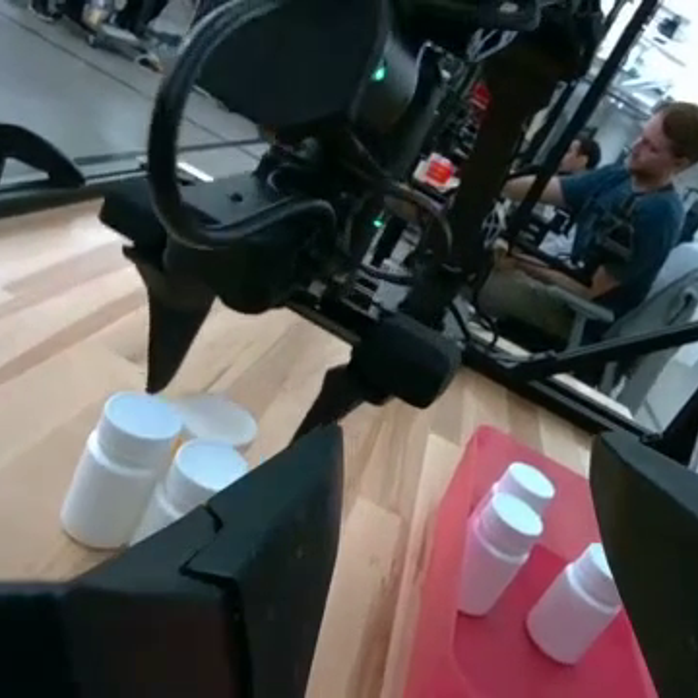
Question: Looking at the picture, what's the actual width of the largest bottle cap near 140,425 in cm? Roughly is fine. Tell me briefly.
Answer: I'd put it at 3 cm.

